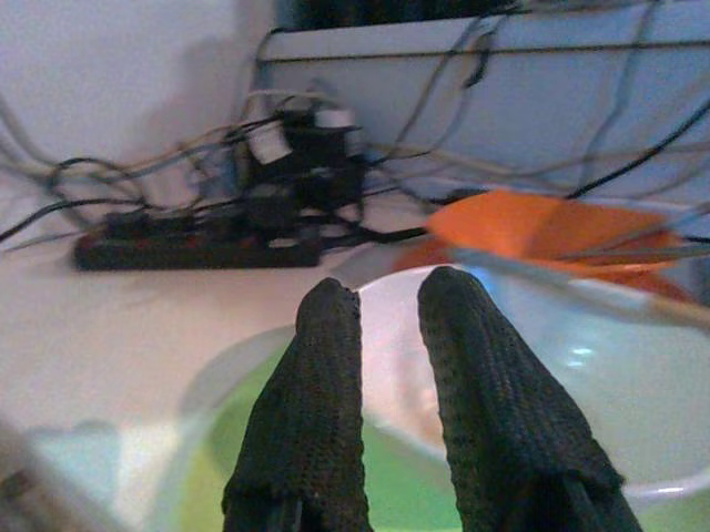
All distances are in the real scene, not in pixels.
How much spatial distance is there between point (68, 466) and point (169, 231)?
27.7cm

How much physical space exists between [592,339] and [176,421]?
22.5cm

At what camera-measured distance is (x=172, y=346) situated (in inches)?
12.75

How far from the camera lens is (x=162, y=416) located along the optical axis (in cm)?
25.7

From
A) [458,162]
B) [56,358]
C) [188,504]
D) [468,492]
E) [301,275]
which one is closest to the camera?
[468,492]

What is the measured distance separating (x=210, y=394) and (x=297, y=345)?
222 mm

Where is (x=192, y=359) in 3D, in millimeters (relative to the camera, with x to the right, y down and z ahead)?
(-115, 64, 307)

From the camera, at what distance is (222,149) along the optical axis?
66.0 cm

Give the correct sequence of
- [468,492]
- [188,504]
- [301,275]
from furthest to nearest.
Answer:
[301,275] → [188,504] → [468,492]

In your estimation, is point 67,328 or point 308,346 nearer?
point 308,346

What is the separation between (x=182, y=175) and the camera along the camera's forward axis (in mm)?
635

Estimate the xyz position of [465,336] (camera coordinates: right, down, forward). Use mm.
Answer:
(18, 12, 74)

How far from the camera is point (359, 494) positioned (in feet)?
0.199

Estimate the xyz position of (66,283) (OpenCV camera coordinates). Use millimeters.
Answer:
(-279, 16, 423)

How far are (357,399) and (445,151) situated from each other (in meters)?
0.561

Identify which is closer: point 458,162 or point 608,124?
point 608,124

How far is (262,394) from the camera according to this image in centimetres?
7.1

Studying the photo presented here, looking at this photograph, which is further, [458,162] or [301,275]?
[458,162]

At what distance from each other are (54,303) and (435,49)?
497 millimetres

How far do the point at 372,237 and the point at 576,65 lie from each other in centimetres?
29.0

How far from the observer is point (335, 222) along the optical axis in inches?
20.72

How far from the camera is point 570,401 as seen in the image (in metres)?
0.064

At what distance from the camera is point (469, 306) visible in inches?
3.12
